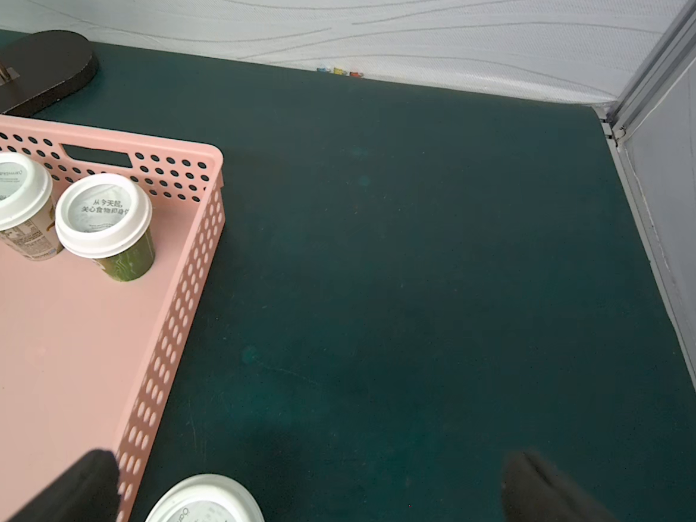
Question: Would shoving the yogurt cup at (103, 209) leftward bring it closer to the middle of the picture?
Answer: no

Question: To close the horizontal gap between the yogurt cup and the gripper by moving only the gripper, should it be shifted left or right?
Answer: left

